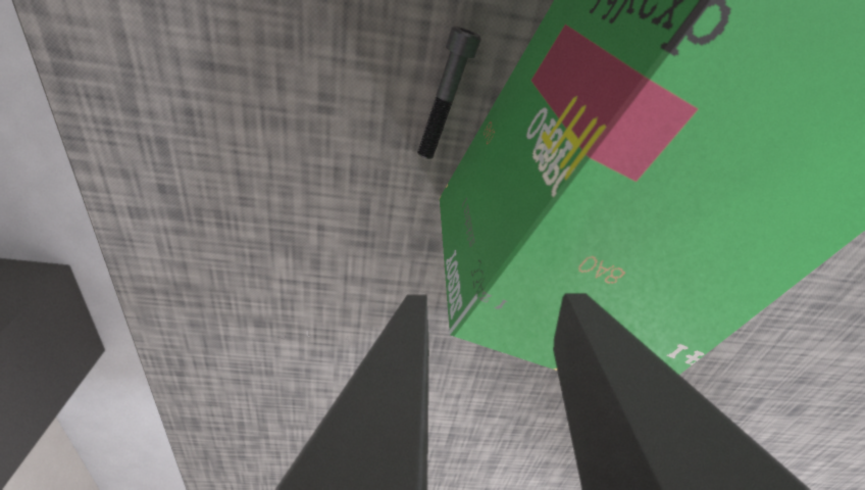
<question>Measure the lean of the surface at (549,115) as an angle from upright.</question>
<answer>Approx. 0 deg.</answer>
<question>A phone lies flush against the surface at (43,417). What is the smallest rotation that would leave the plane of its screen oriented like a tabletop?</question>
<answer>Approx. 90 deg.</answer>
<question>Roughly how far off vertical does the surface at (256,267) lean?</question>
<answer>Approx. 90 deg.</answer>
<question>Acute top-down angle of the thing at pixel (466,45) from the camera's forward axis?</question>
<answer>Approx. 20 deg.</answer>
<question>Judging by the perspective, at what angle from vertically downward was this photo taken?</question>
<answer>Approx. 36 deg.</answer>
